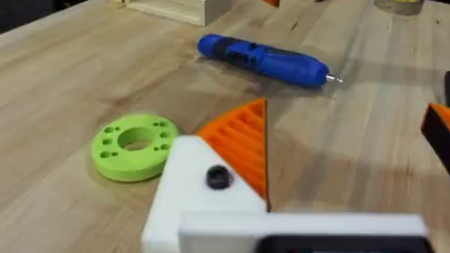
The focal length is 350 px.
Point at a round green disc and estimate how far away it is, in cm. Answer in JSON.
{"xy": [131, 143], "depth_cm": 39.0}
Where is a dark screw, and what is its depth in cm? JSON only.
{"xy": [218, 175], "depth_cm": 13.1}
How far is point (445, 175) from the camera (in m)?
0.389
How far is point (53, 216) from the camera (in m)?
0.312
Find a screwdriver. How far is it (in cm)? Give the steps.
Pixel: (287, 65)
Endpoints: (199, 44), (341, 79)
Size in the image = sqrt((341 - 199)^2 + (79 - 44)^2) = 146 px
True size: about 22.6 cm
Depth = focal length * true size / size in the image = 350 * 22.6 / 146 = 54.2 cm
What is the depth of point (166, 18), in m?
0.686
